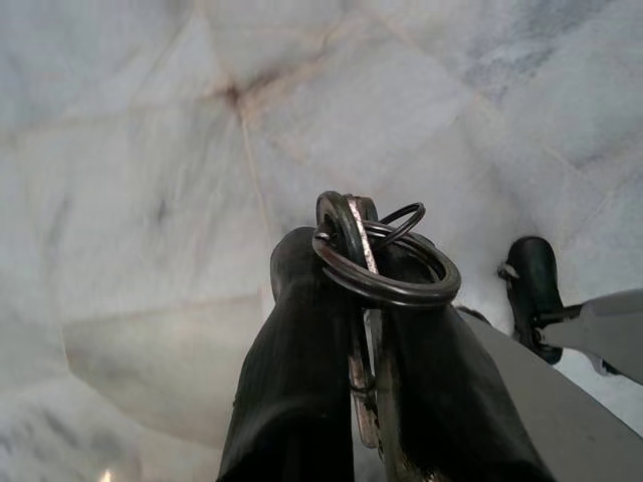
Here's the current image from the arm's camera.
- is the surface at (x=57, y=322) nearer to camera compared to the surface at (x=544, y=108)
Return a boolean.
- False
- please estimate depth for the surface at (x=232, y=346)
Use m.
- 0.675 meters or so.
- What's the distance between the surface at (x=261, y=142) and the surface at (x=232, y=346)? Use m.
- That's roughly 0.339 meters.
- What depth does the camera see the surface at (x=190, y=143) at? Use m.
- The surface at (x=190, y=143) sits about 0.660 meters away.
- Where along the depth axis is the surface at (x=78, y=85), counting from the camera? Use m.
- About 0.669 meters.
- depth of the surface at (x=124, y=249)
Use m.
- The depth is 0.692 meters.
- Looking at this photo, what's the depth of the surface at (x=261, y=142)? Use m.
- It's about 0.651 meters away.
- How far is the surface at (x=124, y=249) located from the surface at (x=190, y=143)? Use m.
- Roughly 0.216 meters in a straight line.
